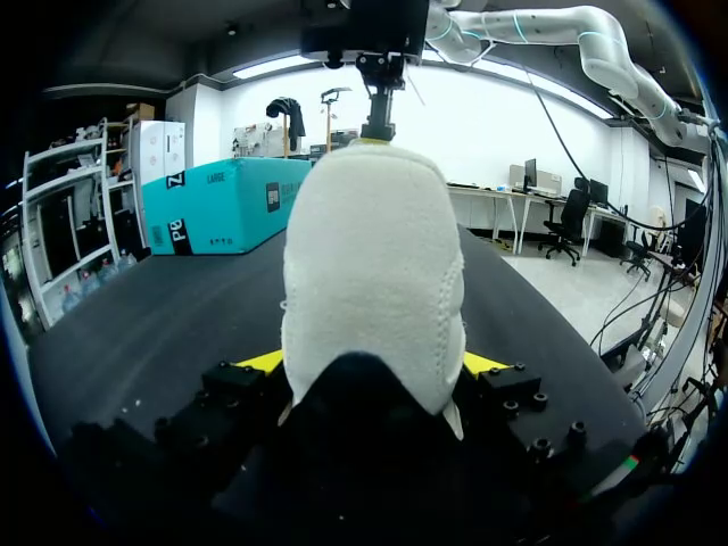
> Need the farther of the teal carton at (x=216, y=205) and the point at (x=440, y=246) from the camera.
The teal carton at (x=216, y=205) is more distant.
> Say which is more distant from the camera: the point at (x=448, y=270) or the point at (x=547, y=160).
the point at (x=547, y=160)
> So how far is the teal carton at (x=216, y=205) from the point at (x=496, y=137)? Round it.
About 345 cm.
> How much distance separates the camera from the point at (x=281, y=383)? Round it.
Somewhere near 8 cm.
